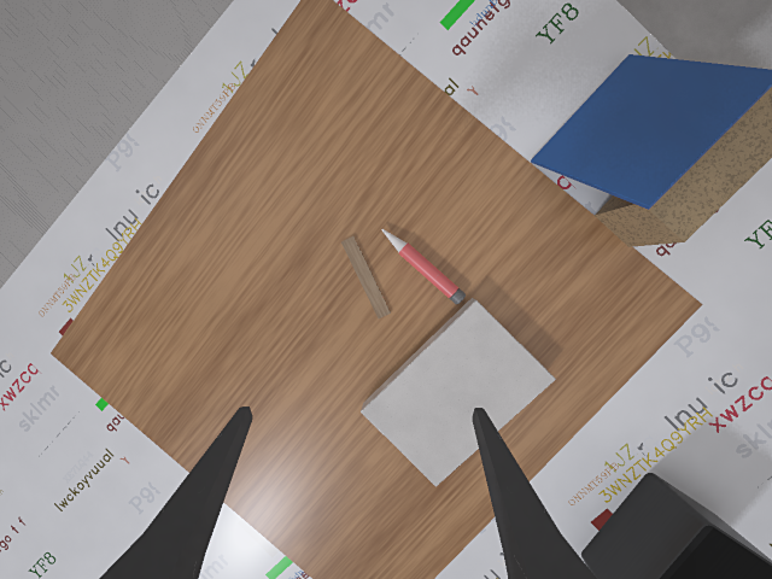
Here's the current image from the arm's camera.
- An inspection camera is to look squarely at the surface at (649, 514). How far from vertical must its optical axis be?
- 90°
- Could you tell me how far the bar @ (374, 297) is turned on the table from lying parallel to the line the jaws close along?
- 64°
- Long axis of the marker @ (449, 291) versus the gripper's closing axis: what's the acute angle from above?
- 41°
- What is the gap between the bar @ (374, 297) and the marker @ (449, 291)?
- 0.03 metres
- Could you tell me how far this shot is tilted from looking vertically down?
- 6°
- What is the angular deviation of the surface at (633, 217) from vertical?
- 0°
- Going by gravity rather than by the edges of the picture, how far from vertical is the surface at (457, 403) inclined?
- 90°
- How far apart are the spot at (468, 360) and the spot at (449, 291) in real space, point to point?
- 0.06 metres
